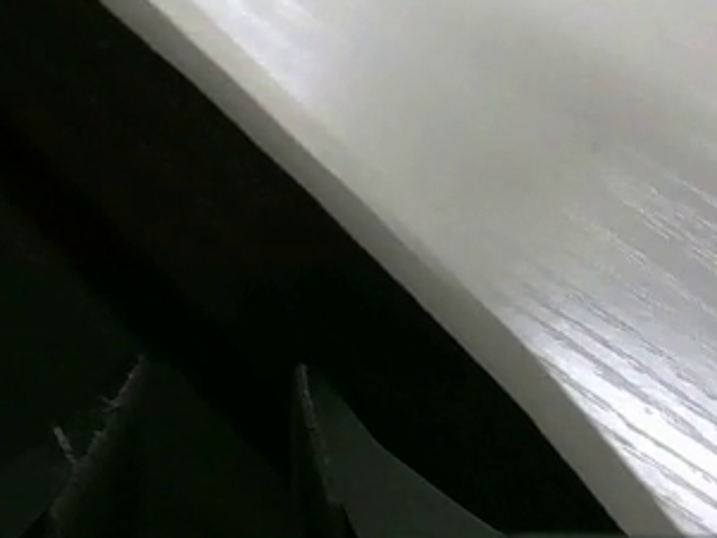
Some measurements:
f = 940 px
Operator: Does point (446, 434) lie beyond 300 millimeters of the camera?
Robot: Nope
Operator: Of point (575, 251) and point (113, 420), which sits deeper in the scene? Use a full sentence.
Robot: From the camera's viewpoint, the farther of point (575, 251) and point (113, 420) is point (575, 251).
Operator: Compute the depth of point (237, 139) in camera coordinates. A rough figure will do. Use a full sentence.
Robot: From where the picture was taken, point (237, 139) is about 153 millimeters away.
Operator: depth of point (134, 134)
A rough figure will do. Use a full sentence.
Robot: Point (134, 134) sits 154 millimeters from the camera.
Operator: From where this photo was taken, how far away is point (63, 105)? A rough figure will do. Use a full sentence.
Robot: Seen from the camera, point (63, 105) lies at a depth of 154 millimeters.
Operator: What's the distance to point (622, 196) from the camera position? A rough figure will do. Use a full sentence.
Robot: The camera depth at point (622, 196) is 149 millimeters.
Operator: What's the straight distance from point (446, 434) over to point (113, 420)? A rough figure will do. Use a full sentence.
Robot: The real-world distance between point (446, 434) and point (113, 420) is approximately 68 millimeters.
